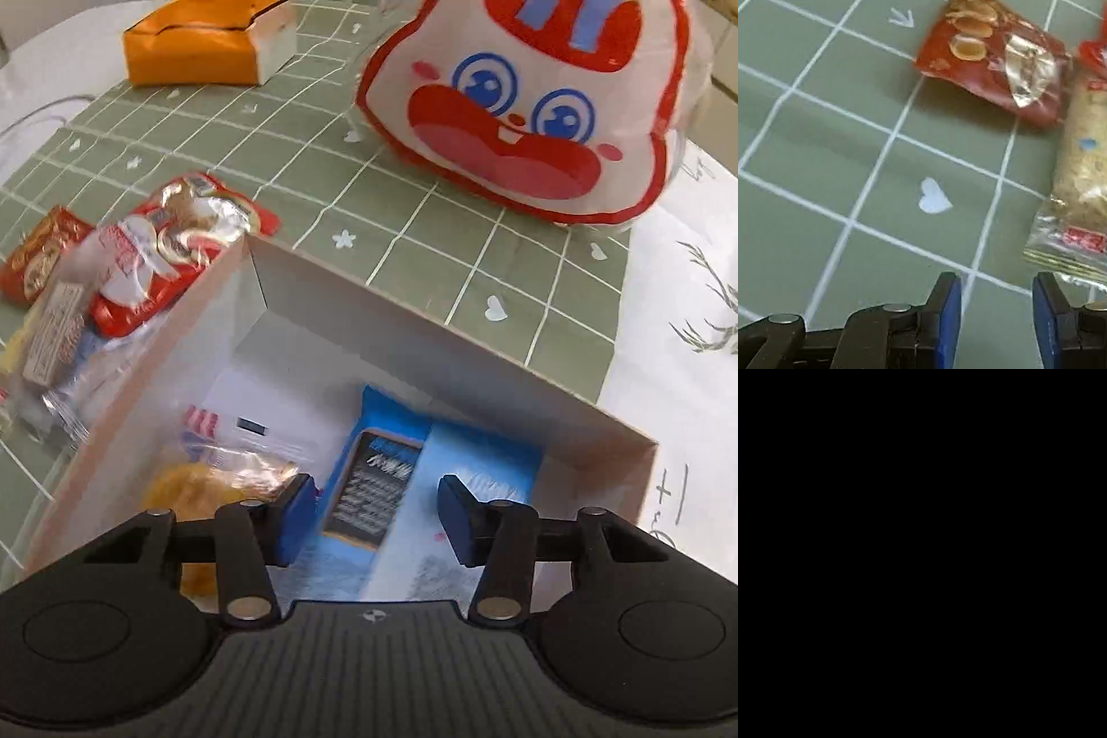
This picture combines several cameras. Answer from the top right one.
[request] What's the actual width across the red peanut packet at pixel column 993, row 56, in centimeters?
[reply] 7.2 cm.
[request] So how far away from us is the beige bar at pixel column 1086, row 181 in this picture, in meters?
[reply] 0.210 m.
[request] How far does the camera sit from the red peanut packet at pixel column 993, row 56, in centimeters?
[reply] 24.3 cm.
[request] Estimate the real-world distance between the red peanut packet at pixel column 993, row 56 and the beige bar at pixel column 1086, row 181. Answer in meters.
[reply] 0.077 m.
